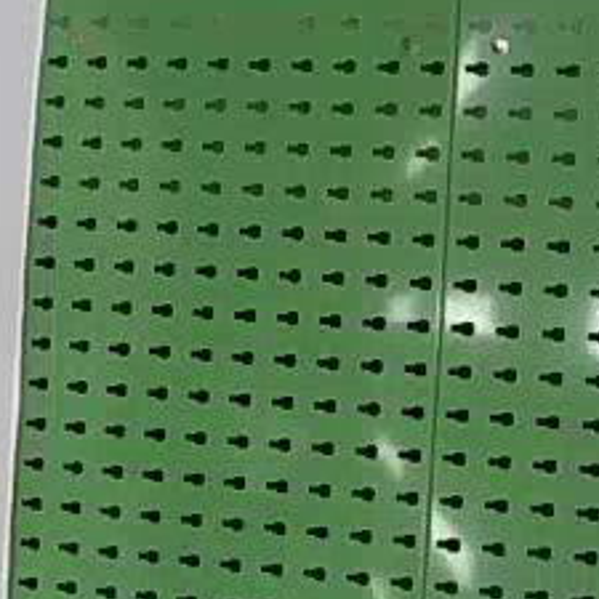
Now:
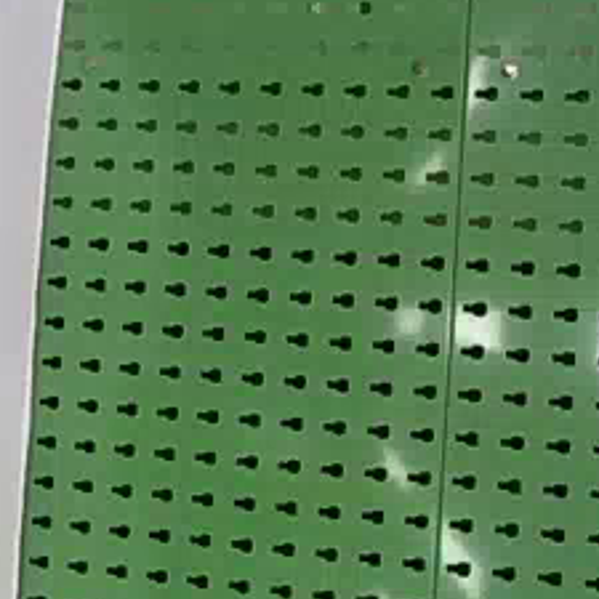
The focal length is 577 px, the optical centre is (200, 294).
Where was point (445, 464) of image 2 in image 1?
[435, 441]
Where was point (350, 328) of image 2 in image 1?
[339, 306]
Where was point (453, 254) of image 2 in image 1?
[444, 231]
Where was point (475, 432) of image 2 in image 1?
[465, 409]
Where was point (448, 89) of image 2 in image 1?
[438, 64]
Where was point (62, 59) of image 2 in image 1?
[48, 37]
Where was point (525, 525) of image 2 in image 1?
[515, 501]
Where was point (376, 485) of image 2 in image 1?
[366, 463]
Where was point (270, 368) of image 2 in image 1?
[259, 347]
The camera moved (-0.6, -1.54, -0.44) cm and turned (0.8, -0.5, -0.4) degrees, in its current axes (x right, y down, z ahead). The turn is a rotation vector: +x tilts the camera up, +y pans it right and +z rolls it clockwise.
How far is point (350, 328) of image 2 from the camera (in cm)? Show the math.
In image 1: (339, 306)
Lens distortion: small
With the camera's turn undone = (339, 306) rotated by (-0.8, 0.5, 0.4) degrees = (344, 315)
Parallax in y = 315 - 328 = -13 px
Pixels from centre = 315 - 294 = 21 px
Depth = (focal length * move down - pixels from centre * move ahead) / parallax = (577 * (-1.54) - 21 * (-0.44)) / (-13) = (-888.58 - (-9.24)) / (-13) = -879.34 / (-13) = 67.6 cm
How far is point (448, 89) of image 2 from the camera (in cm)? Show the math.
In image 1: (438, 64)
Lens distortion: small
With the camera's turn undone = (438, 64) rotated by (-0.8, 0.5, 0.4) degrees = (444, 74)
Parallax in y = 74 - 89 = -15 px
Pixels from centre = 74 - 294 = -220 px
Depth = (focal length * move down - pixels from centre * move ahead) / parallax = (577 * (-1.54) - (-220) * (-0.44)) / (-15) = (-888.58 - 96.8) / (-15) = -985.38 / (-15) = 65.7 cm
